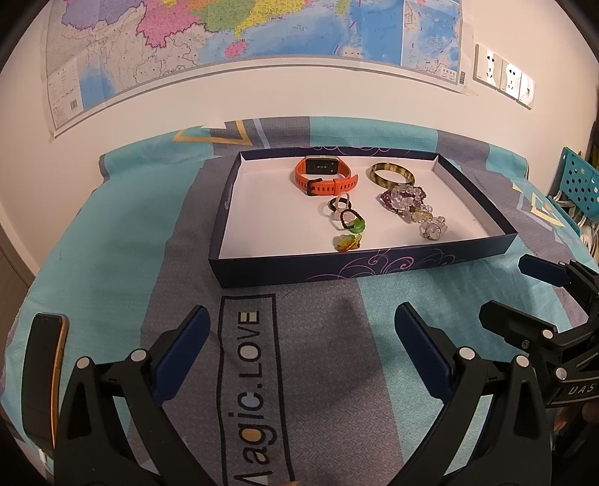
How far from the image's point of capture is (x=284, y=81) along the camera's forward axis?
308mm

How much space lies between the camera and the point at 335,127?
13.84 inches

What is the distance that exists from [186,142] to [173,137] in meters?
0.029

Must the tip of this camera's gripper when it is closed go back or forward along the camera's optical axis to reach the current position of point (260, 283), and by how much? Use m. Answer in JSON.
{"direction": "forward", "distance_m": 0.033}

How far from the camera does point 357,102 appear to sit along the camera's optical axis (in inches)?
13.34

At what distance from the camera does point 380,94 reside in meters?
0.328

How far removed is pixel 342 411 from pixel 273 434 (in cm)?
4.1

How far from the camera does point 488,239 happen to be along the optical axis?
0.160 metres

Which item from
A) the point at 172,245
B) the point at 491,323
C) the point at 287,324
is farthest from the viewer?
the point at 172,245

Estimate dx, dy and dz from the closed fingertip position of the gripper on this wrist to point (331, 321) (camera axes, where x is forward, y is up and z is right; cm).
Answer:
(1.7, -1.9, 2.0)

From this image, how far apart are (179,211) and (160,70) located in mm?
281

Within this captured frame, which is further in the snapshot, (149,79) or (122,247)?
(149,79)

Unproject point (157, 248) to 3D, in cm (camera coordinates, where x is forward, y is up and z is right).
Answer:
(19.2, -0.7, -13.9)

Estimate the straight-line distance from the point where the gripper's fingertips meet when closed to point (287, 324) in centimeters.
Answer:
2.7

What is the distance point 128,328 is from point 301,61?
16.12 inches

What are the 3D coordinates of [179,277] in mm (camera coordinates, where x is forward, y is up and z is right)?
(169, -30, -101)

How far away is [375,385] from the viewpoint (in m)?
0.114

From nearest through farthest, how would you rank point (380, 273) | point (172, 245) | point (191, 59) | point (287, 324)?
point (287, 324) < point (380, 273) < point (172, 245) < point (191, 59)

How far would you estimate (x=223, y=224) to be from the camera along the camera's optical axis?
0.592ft

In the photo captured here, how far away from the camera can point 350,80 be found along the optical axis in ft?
1.020

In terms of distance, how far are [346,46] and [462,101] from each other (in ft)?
0.864

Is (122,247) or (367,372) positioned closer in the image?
(367,372)

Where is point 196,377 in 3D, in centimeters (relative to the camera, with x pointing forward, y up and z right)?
(11.4, -8.5, -6.5)

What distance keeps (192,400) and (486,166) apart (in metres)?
0.643

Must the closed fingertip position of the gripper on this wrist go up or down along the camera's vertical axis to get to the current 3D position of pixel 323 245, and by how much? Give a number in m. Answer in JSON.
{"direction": "up", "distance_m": 0.031}

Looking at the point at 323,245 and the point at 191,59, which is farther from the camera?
the point at 191,59

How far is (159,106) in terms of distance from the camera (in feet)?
0.992
